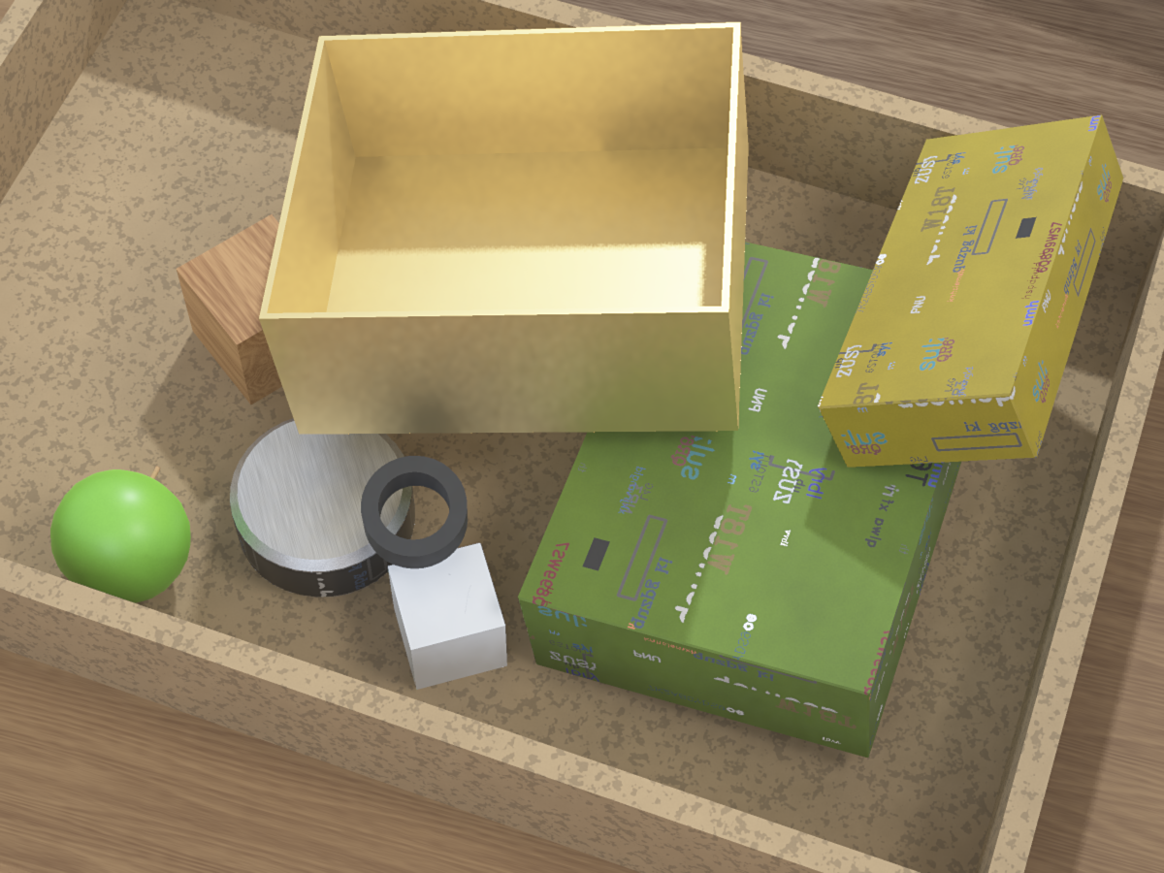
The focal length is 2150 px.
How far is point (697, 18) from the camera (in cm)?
231.3
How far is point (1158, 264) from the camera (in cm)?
102.5
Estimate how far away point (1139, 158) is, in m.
2.222
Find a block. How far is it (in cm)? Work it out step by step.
Location: (449, 618)
Edges: (435, 564), (465, 676)
Size in the image = √((465 − 435)² + (676 − 564)²) = 116 px
Physical size ≈ 5.5 cm
Depth = focal length × physical size ÷ size in the image = 2150 × 5.5 ÷ 116 = 101.9 cm
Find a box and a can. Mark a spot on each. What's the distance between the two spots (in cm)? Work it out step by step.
Box: pixel (975, 297), depth ≈ 94.4 cm
Can: pixel (314, 509), depth ≈ 99.5 cm
Gap across the image ≈ 31.2 cm
Depth gap = 99.5 − 94.4 = 5.1 cm
Straight-line distance = √(gap across the image² + depth gap²) = √(31.2² + 5.1²) = 31.6 cm
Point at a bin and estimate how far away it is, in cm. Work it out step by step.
Location: (515, 224)
Edges: (502, 30), (505, 432)
Size in the image = √((505 − 502)² + (432 − 30)²) = 402 px
Physical size ≈ 19.5 cm
Depth = focal length × physical size ÷ size in the image = 2150 × 19.5 ÷ 402 = 104.3 cm
